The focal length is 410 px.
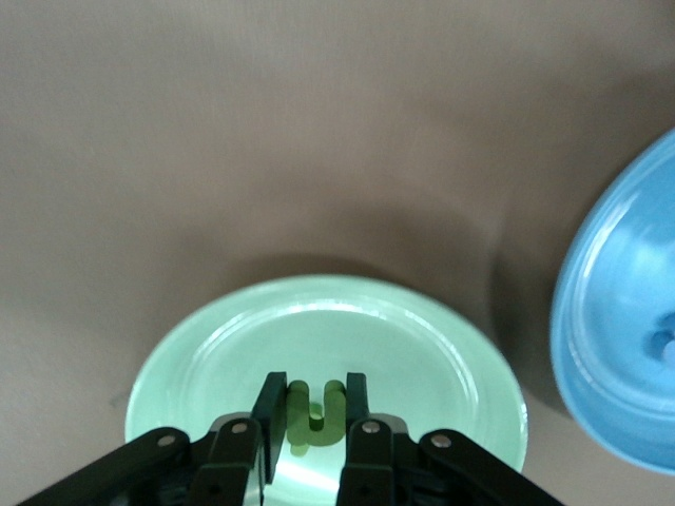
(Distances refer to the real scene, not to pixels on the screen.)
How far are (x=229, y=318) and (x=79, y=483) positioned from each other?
0.097 meters

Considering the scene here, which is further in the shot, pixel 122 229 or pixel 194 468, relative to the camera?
pixel 122 229

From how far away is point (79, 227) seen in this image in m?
0.190

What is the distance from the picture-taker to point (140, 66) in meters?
0.167

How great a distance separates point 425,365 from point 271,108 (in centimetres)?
14.2

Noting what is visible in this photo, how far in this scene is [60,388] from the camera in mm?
220

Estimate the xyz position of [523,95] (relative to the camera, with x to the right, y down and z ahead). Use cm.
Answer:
(7.7, -6.9, 17.2)

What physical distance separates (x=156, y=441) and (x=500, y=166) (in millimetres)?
167

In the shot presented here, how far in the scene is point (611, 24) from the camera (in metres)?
0.163

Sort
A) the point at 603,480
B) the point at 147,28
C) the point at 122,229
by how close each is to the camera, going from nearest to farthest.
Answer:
1. the point at 147,28
2. the point at 122,229
3. the point at 603,480

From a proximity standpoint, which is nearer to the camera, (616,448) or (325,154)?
(325,154)

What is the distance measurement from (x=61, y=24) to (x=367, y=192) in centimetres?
14.1

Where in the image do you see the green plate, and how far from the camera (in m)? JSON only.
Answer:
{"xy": [422, 347], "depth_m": 0.202}

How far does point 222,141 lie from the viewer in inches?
6.99

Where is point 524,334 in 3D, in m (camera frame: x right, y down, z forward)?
(0.095, 0.040, 0.211)

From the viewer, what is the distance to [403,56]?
166mm

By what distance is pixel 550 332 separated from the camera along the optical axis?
190mm

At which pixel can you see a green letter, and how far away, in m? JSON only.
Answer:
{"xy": [313, 411], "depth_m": 0.154}

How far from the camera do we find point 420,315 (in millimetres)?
185
